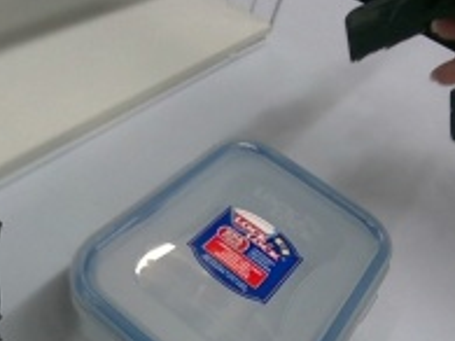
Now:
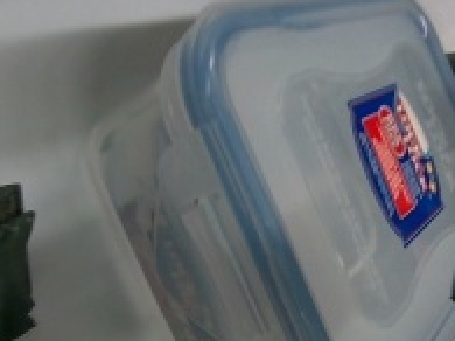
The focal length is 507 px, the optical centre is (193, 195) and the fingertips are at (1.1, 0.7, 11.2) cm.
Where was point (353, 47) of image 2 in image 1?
[187, 207]
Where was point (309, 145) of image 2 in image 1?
[163, 285]
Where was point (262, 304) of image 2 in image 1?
out of view
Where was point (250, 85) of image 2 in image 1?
[115, 276]
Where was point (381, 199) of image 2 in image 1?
[232, 285]
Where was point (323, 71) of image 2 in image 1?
[164, 236]
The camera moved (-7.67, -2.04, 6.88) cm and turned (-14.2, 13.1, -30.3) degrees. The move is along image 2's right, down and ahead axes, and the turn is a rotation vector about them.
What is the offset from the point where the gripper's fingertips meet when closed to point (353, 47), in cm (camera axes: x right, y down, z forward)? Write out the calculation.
Same point in image 1: (187, 207)
Lens distortion: small
With the camera's turn undone = (187, 207) rotated by (14.2, -13.1, 30.3) degrees = (100, 47)
Parallax in x = 100 - 353 = -253 px
Pixels from centre = 100 - 193 = -93 px
Depth = (focal length * move right - pixels from centre * move ahead) / parallax = (507 * (-7.67) - (-93) * 6.88) / (-253) = (-3888.69 - (-639.84)) / (-253) = -3248.85 / (-253) = 12.8 cm
Right of the camera = (x - centre x) * depth / focal length = (353 - 193) * 12.8 / 507 = 4.0 cm
Down from the camera = (y - centre y) * depth / focal length = (47 - 195) * 12.8 / 507 = -3.7 cm
Offset = (right, down, depth) - fingertips = (4.0, -3.7, 12.8) - (1.1, 0.7, 11.2) = (2.9, -4.4, 1.6) cm
Would closing now pinch that exact spot? no
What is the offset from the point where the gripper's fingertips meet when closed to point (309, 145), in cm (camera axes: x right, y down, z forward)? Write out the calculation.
Same point in image 1: (163, 285)
Lens distortion: small
With the camera's turn undone = (163, 285) rotated by (14.2, -13.1, 30.3) degrees = (38, 105)
Parallax in x = 38 - 309 = -271 px
Pixels from centre = 38 - 193 = -155 px
Depth = (focal length * move right - pixels from centre * move ahead) / parallax = (507 * (-7.67) - (-155) * 6.88) / (-271) = (-3888.69 - (-1066.4)) / (-271) = -2822.29 / (-271) = 10.4 cm
Right of the camera = (x - centre x) * depth / focal length = (309 - 193) * 10.4 / 507 = 2.4 cm
Down from the camera = (y - centre y) * depth / focal length = (145 - 195) * 10.4 / 507 = -1.0 cm
Offset = (right, down, depth) - fingertips = (2.4, -1.0, 10.4) - (1.1, 0.7, 11.2) = (1.3, -1.7, -0.8) cm
Would closing now pinch that exact spot? no
